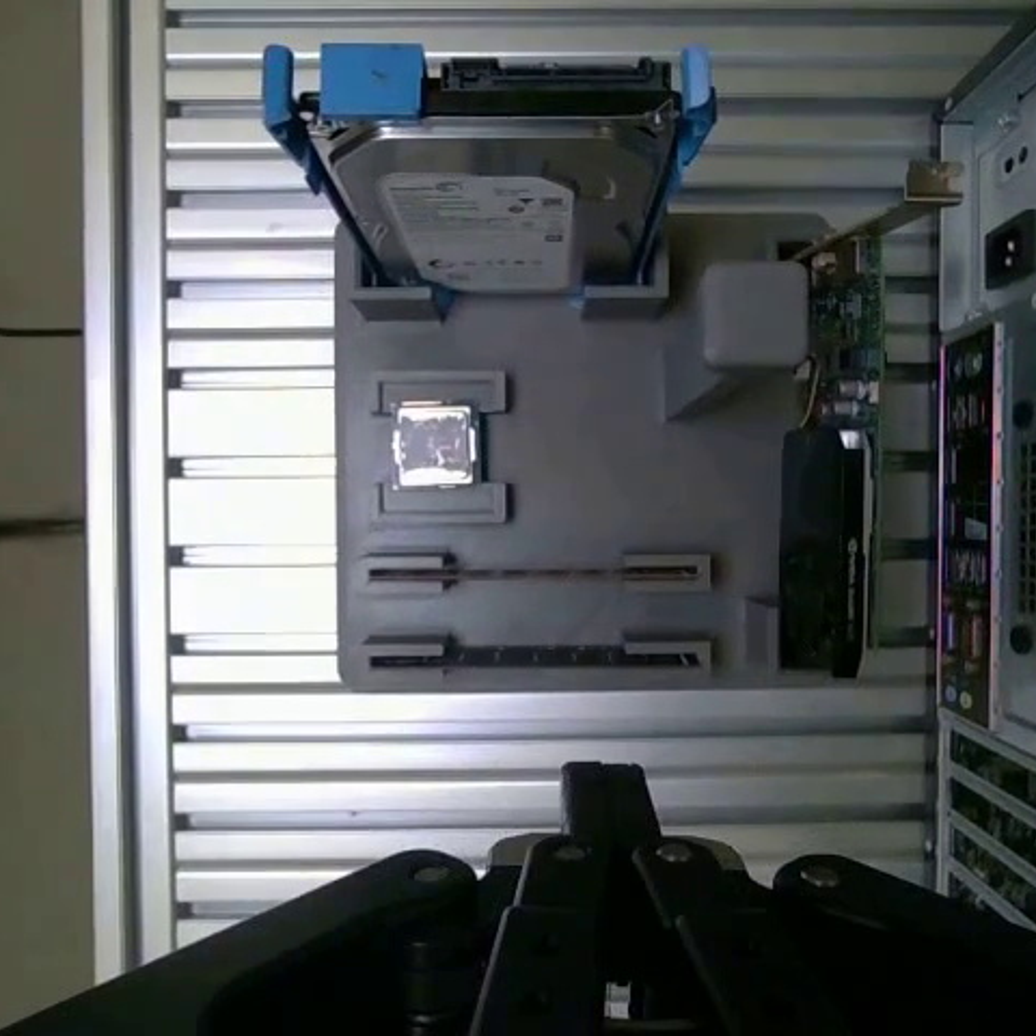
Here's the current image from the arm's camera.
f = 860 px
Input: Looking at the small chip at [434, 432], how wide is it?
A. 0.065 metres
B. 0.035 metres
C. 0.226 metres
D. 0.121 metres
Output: B
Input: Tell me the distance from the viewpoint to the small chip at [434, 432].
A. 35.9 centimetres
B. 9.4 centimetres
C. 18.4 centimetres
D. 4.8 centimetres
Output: A
